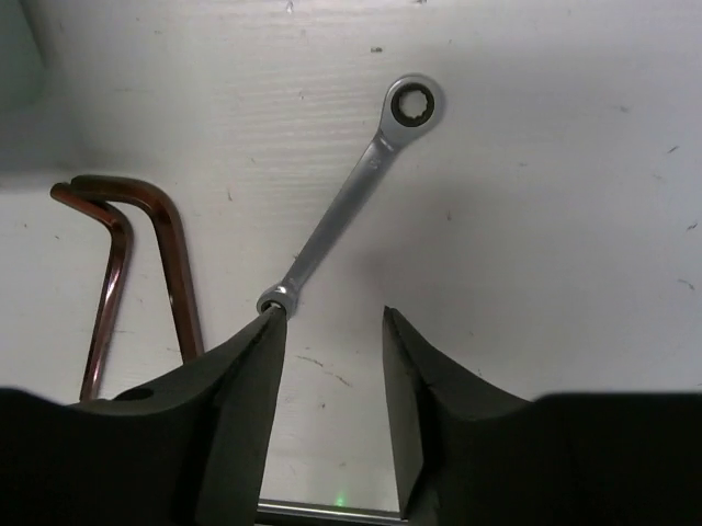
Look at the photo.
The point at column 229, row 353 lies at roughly 100 millimeters from the camera.
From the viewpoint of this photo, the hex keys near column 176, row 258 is 212 millimeters away.
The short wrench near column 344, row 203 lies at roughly 192 millimeters from the camera.
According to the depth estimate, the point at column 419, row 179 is 184 millimeters from the camera.
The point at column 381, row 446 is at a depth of 274 millimeters.
